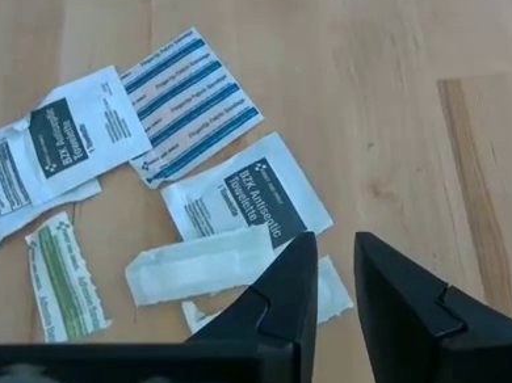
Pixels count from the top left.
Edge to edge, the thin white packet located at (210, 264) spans 2 cm.
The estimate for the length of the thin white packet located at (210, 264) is 6 cm.
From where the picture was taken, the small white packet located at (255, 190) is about 18 cm away.
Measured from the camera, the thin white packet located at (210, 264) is 17 cm away.
